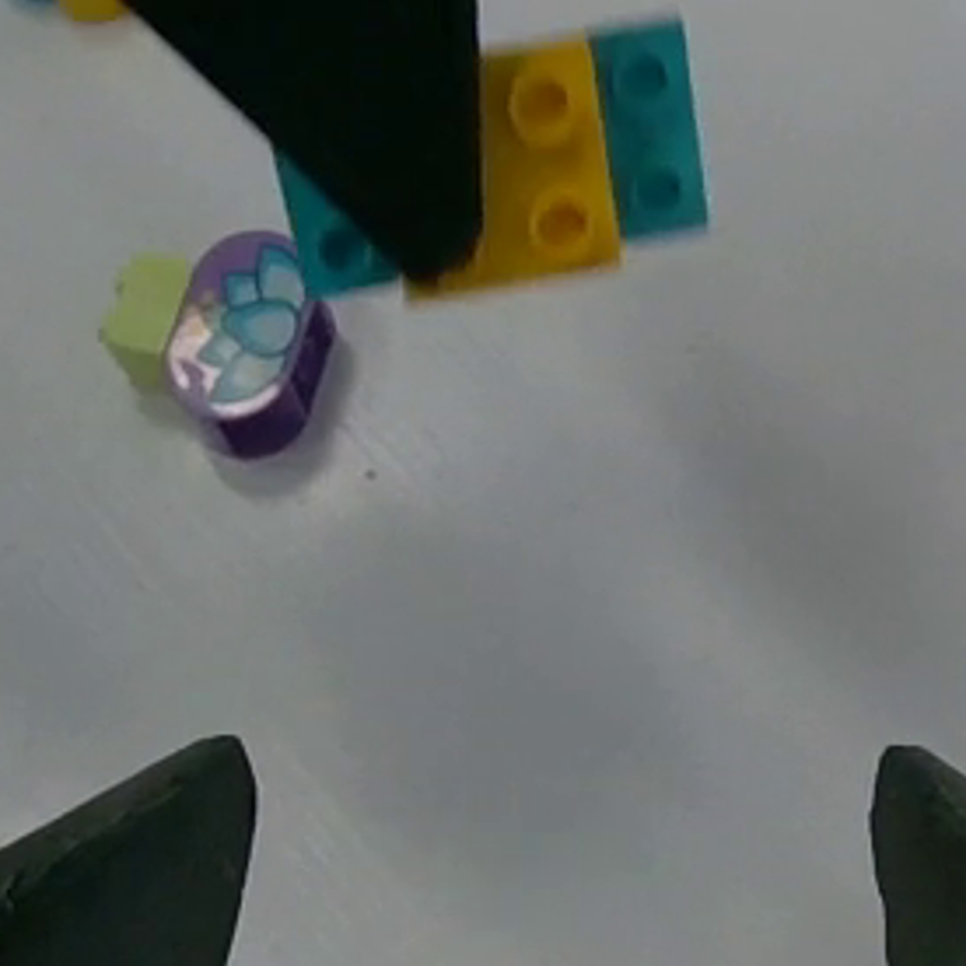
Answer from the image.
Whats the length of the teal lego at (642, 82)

1.1 inches end to end.

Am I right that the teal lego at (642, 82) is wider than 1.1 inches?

no

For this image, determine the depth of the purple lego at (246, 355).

It's roughly 15.8 inches from the lens.

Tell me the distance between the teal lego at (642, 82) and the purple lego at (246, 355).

Roughly 9.3 inches in a straight line.

